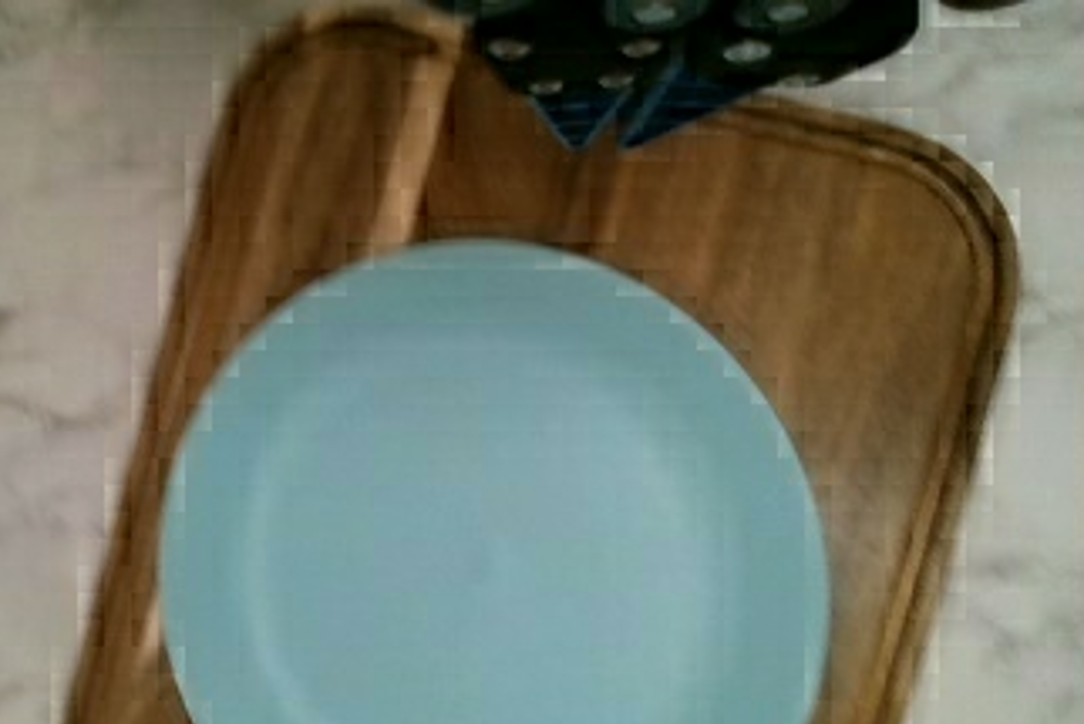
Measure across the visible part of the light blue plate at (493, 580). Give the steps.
True span ≈ 25.0 cm
Opposite edges: (166, 525), (819, 525)
Apparent span = 819 − 166 = 653 px
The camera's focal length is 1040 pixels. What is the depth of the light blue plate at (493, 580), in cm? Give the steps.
Depth = focal length × true span ÷ apparent span = 1040 × 25.0 ÷ 653 = 39.8 cm
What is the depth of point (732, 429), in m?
0.383
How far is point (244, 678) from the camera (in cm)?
42.3
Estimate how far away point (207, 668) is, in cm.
42.2
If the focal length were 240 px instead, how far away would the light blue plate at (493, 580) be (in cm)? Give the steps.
Depth = focal length × true span ÷ apparent span = 240 × 25.0 ÷ 653 = 9.2 cm
